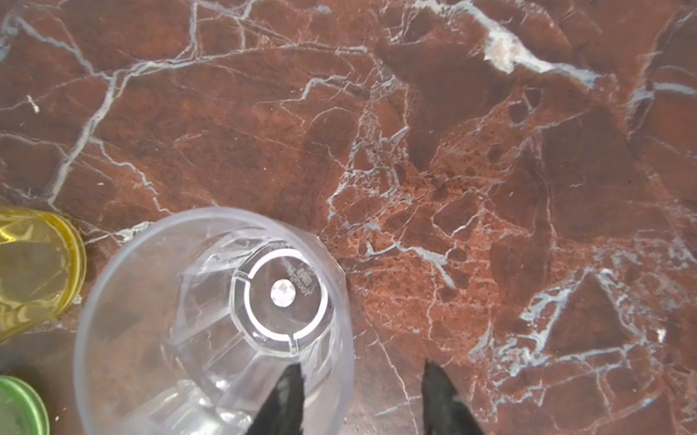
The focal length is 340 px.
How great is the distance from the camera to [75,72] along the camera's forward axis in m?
0.203

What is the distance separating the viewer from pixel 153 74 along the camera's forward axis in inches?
7.84

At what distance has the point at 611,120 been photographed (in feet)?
0.589

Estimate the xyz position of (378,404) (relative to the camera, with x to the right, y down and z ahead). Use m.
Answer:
(0.017, 0.094, 0.190)

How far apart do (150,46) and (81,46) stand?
0.044 metres

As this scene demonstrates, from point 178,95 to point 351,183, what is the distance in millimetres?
114

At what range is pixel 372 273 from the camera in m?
0.190

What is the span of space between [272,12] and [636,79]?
212 mm

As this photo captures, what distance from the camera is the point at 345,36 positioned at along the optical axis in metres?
0.190

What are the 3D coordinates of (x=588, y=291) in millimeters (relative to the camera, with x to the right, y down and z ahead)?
(130, 37, 181)

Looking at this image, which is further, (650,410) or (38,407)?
(38,407)

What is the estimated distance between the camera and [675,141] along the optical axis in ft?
0.581

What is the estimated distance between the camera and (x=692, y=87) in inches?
6.93

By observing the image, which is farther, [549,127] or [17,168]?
[17,168]

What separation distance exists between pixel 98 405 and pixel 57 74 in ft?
0.632

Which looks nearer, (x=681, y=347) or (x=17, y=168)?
(x=681, y=347)

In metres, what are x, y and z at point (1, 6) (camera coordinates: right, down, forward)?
(-0.215, -0.123, 0.206)

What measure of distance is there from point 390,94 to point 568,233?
122mm

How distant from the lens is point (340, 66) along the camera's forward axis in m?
0.191

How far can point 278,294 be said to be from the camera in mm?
178

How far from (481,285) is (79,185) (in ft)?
0.781
